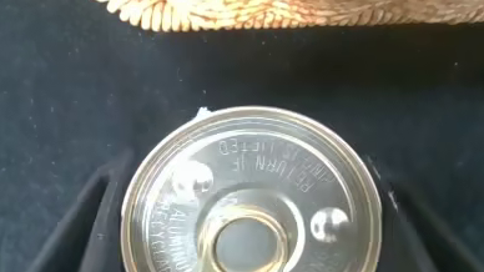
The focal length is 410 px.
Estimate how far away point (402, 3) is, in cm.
10.9
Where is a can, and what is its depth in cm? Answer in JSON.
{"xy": [252, 232], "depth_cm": 10.8}
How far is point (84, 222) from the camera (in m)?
0.11
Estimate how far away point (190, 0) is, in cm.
10.9
